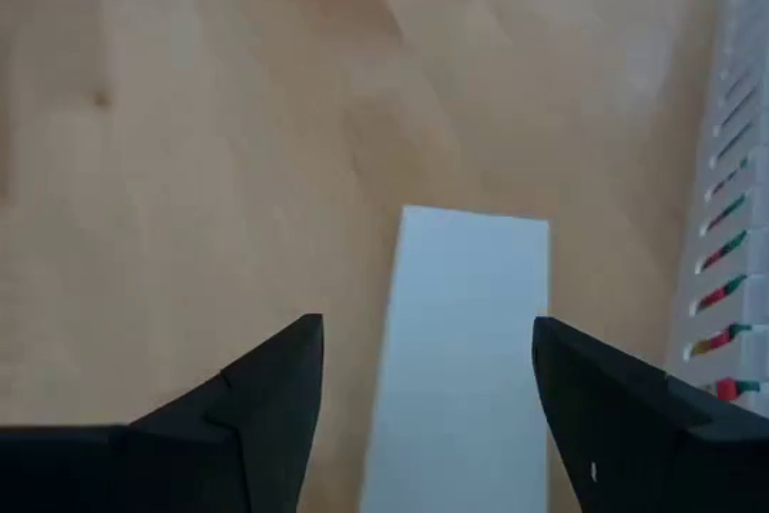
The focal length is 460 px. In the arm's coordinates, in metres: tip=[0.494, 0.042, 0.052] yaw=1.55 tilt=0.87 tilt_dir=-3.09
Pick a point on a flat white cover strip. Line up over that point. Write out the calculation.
Flat white cover strip: at (469, 342)
Spot straight below the gripper: (425, 380)
Gap right in the image ≈ 0.015 m
Gap up in the image ≈ 0.012 m
Image right, in the arm's axes = (cos(yaw), sin(yaw)) = (cos(1.55), sin(1.55)) = (0.021, 1.000)
Image up, in the arm's axes = (-sin(yaw), cos(yaw)) = (-1.000, 0.021)
Move = gap right × image right + gap up × image up = 0.015 × (0.021, 1.000) + 0.012 × (-1.000, 0.021) = (-0.012, 0.015) m
Goal = tip + move = (0.494, 0.042) + (-0.012, 0.015) = (0.482, 0.057) m
Distance to move = √((-0.012)² + 0.015²) = 0.019 m
Lined up before the move (within 0.02 m)? 0.019 < 0.02, so yes
